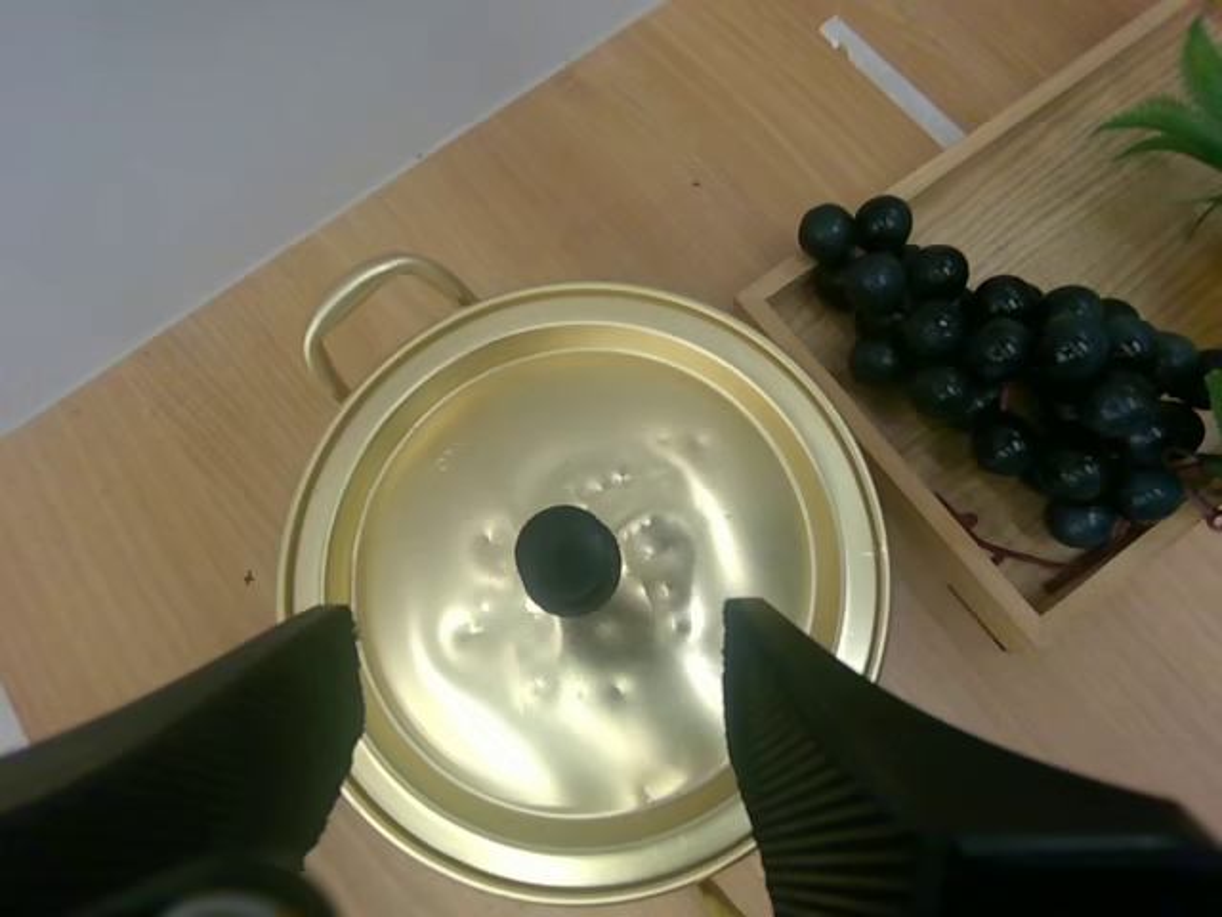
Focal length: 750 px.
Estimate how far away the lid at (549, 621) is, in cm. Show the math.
Real span: about 17.4 cm
Endpoints: (393, 840), (755, 335)
Span in the image = sqrt((755 - 393)^2 + (840 - 335)^2) = 621 px
Depth = focal length * real span / span in the image = 750 * 17.4 / 621 = 21.0 cm
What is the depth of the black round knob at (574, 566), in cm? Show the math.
Real span: about 2.7 cm
Endpoints: (530, 522), (605, 598)
Span in the image = sqrt((605 - 530)^2 + (598 - 522)^2) = 107 px
Depth = focal length * real span / span in the image = 750 * 2.7 / 107 = 18.9 cm
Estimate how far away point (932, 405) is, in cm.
25.0
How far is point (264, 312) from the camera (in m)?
0.322
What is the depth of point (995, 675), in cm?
26.5
